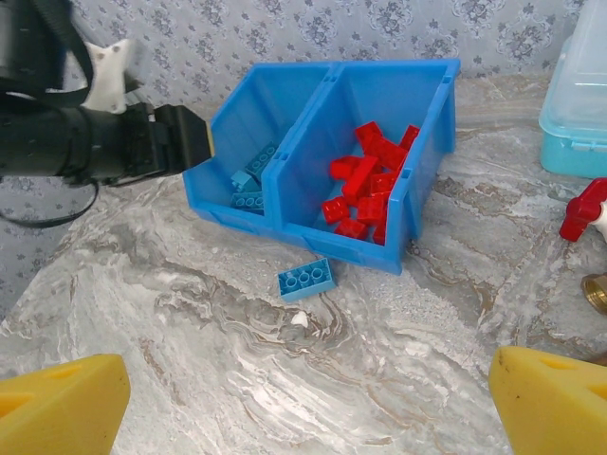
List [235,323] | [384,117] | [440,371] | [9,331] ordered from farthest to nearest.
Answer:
[9,331] → [384,117] → [235,323] → [440,371]

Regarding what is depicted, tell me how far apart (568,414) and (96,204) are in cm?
79.0

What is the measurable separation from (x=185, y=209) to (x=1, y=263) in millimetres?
360

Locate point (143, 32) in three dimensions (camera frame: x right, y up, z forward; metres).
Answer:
(-0.307, 0.372, 0.699)

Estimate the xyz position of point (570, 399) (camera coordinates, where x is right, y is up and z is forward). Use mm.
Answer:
(48, -31, 67)

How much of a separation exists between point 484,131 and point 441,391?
1.099 feet

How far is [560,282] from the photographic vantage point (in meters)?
0.355

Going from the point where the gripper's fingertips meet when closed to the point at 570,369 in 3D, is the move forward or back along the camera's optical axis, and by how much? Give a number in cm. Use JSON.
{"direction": "back", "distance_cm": 1.8}

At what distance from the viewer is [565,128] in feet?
1.190

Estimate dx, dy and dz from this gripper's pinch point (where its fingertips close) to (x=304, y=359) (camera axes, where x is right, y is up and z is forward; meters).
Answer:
(-0.001, -0.107, 0.307)

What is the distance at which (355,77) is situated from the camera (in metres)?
0.483

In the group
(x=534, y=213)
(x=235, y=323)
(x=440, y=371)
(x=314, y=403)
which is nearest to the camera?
(x=440, y=371)

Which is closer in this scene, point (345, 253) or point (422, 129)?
point (422, 129)

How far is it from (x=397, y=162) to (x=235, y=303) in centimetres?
27.4

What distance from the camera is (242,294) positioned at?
1.562ft

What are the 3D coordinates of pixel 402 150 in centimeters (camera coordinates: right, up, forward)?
(12.5, 9.9, 47.2)

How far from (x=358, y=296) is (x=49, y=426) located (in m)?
0.371

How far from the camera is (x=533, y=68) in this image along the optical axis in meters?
0.527

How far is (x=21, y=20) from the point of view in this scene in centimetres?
22.5

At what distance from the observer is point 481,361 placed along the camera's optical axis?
342 mm

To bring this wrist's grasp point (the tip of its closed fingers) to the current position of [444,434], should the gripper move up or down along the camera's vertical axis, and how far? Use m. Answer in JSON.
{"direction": "down", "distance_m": 0.145}

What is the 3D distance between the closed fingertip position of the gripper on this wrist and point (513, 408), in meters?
0.048

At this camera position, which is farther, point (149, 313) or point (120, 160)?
point (149, 313)

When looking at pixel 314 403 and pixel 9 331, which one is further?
pixel 9 331

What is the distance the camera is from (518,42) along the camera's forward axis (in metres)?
0.505

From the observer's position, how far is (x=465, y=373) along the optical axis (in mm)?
341

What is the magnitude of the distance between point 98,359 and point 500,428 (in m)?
0.339
